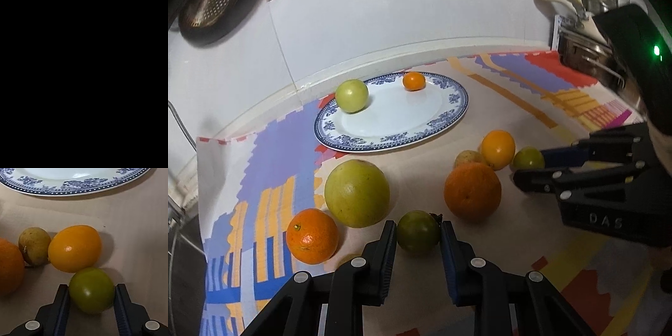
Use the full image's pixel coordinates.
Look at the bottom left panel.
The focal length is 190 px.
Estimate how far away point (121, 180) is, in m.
0.177
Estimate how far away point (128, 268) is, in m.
0.138
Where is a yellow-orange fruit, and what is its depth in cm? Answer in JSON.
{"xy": [74, 248], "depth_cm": 12.0}
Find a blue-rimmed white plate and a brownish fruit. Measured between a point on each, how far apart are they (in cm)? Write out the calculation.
Blue-rimmed white plate: pixel (76, 184), depth ≈ 17.9 cm
Brownish fruit: pixel (34, 250), depth ≈ 12.7 cm
Offset across the image ≈ 6.6 cm
Depth offset = 17.9 − 12.7 = 5.2 cm
Total distance = √(offset across the image² + depth offset²) = √(6.6² + 5.2²) = 8.4 cm
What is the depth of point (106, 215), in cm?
16.8
